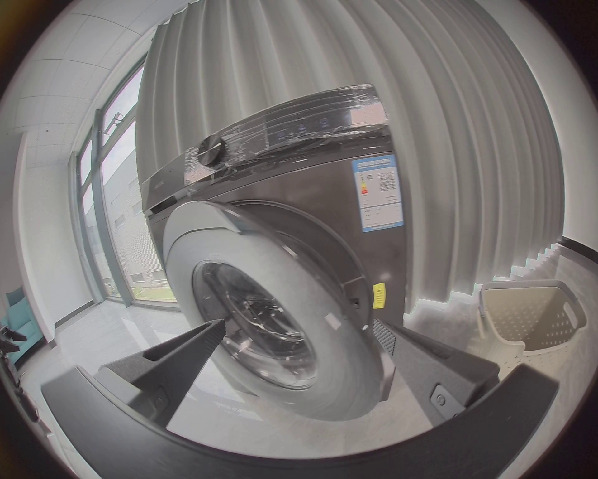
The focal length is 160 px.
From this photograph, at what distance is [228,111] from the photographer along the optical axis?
63.0 centimetres

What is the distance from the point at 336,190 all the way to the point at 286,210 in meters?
0.08

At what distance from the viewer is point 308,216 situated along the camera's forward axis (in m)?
0.25

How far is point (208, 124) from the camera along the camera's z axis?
2.032 ft

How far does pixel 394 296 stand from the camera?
25.6 centimetres

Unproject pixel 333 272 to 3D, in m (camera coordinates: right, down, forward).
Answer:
(0.059, 0.057, 0.273)

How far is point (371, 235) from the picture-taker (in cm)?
24.0

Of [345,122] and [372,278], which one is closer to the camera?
[345,122]

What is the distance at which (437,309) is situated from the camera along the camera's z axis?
67.0cm

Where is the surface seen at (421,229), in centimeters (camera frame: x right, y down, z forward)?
(55.7, -4.5, 63.0)

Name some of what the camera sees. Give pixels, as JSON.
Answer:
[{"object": "door", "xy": [348, 374]}]

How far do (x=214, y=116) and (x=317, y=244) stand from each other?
0.84 m

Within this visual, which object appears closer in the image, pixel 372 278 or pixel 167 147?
pixel 372 278

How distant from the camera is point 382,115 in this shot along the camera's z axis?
0.600 ft

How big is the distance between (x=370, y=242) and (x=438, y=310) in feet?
2.79

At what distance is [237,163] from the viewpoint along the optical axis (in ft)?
0.80

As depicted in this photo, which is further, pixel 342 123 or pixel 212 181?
pixel 212 181

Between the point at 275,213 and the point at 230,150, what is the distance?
0.14 metres
